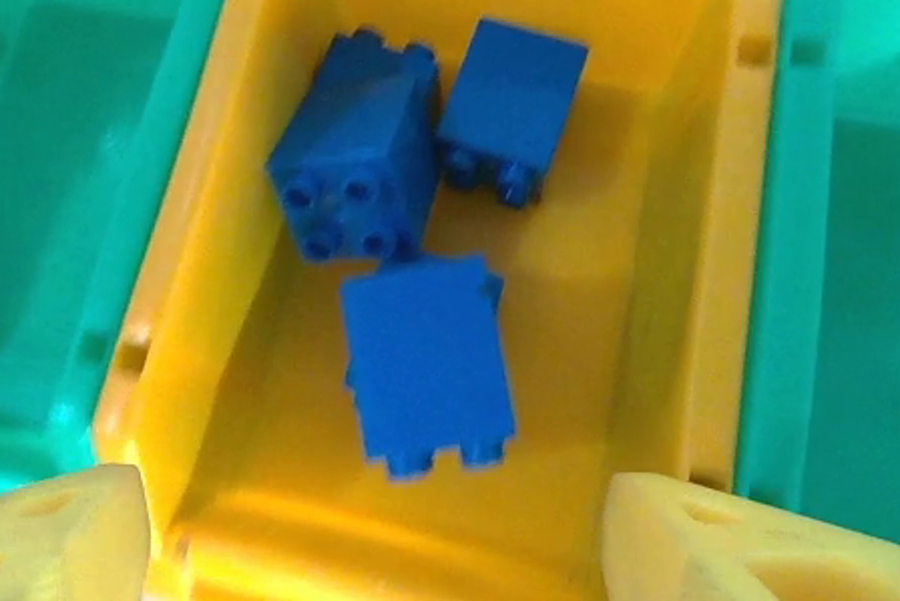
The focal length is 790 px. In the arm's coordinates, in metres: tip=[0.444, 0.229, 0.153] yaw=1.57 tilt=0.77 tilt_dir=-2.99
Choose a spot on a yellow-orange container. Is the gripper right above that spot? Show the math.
Yellow-orange container: at (459, 571)
Spot straight below the gripper: (447, 489)
Offset right in the image ≈ 0.004 m
Offset up in the image ≈ -0.018 m
Image right, in the arm's axes = (cos(yaw), sin(yaw)) = (cos(1.57), sin(1.57)) = (0.001, 1.000)
Image up, in the arm's axes = (-sin(yaw), cos(yaw)) = (-1.000, 0.001)
Move = offset right × image right + offset up × image up = 0.004 × (0.001, 1.000) + (-0.018) × (-1.000, 0.001) = (0.018, 0.004) m
Target = tip + move = (0.444, 0.229) + (0.018, 0.004) = (0.462, 0.233) m
Distance to move = √(0.018² + 0.004²) = 0.018 m
Lined up (within 0.02 m)? 0.018 < 0.02, so yes
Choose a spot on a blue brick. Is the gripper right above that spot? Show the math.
Blue brick: at (352, 163)
Spot straight below the gripper: (447, 489)
Offset right in the image ≈ -0.017 m
Offset up in the image ≈ 0.074 m
Image right, in the arm's axes = (cos(yaw), sin(yaw)) = (cos(1.57), sin(1.57)) = (0.001, 1.000)
Image up, in the arm's axes = (-sin(yaw), cos(yaw)) = (-1.000, 0.001)
Move = offset right × image right + offset up × image up = -0.017 × (0.001, 1.000) + 0.074 × (-1.000, 0.001) = (-0.074, -0.017) m
Target = tip + move = (0.444, 0.229) + (-0.074, -0.017) = (0.370, 0.212) m
Distance to move = √((-0.074)² + (-0.017)²) = 0.076 m
Lined up (within 0.02 m)? 0.076 ≥ 0.02, so no
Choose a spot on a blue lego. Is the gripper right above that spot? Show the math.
Blue lego: at (507, 109)
Spot straight below the gripper: (447, 489)
Offset right in the image ≈ 0.021 m
Offset up in the image ≈ 0.097 m
Image right, in the arm's axes = (cos(yaw), sin(yaw)) = (cos(1.57), sin(1.57)) = (0.001, 1.000)
Image up, in the arm's axes = (-sin(yaw), cos(yaw)) = (-1.000, 0.001)
Move = offset right × image right + offset up × image up = 0.021 × (0.001, 1.000) + 0.097 × (-1.000, 0.001) = (-0.097, 0.021) m
Target = tip + move = (0.444, 0.229) + (-0.097, 0.021) = (0.347, 0.250) m
Distance to move = √((-0.097)² + 0.021²) = 0.099 m
Lined up (within 0.02 m)? 0.099 ≥ 0.02, so no
